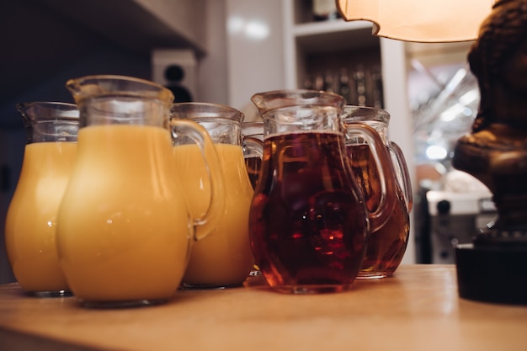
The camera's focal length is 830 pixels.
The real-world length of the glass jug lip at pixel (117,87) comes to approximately 9.8 centimeters.
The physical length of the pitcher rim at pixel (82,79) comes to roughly 10.0 centimeters.
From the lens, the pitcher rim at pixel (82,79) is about 77.6 centimeters away.
